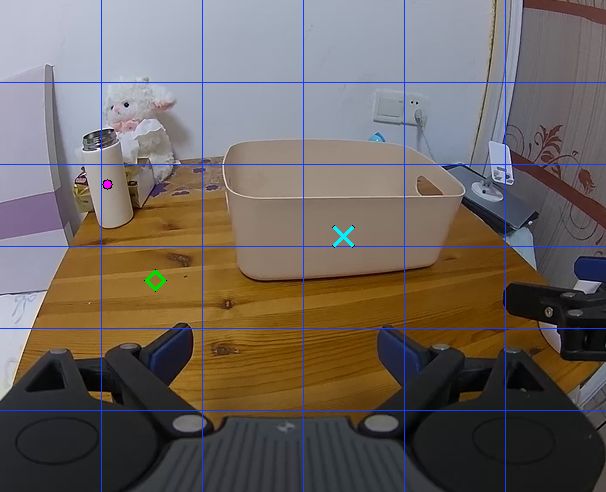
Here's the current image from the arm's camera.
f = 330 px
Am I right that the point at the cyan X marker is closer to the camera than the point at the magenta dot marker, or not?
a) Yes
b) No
a
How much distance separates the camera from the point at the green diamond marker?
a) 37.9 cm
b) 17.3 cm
a
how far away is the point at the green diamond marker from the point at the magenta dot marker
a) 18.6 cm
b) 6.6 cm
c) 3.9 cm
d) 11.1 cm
a
